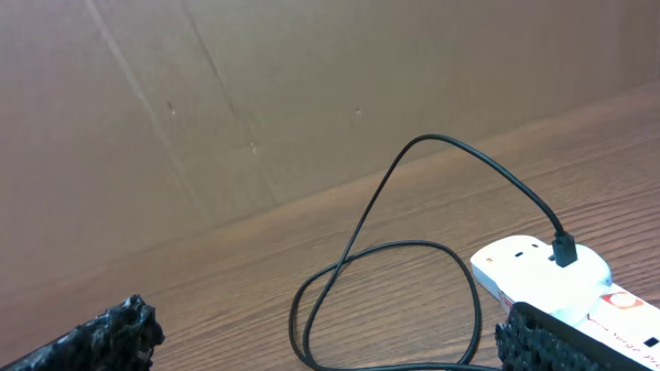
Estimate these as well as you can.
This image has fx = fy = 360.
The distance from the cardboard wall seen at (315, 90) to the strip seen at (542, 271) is 17 inches.
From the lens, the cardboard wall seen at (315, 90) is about 23 inches away.
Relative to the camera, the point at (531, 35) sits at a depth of 21 inches.
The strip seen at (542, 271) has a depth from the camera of 10 inches.
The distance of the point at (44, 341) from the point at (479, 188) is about 26 inches.
